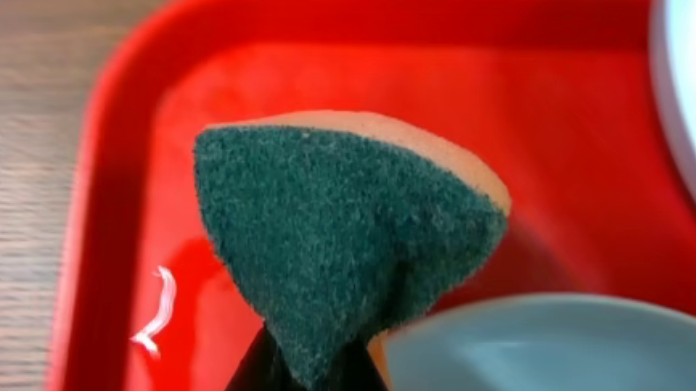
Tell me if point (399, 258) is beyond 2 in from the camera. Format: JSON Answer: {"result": true}
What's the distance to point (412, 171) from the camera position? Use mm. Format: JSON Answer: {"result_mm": 82}
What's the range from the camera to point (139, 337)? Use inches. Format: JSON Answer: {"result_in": 5.5}
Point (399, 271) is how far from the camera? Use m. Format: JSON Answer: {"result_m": 0.084}
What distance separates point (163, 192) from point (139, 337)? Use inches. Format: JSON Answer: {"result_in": 1.6}
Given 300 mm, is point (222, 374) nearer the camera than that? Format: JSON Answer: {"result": true}
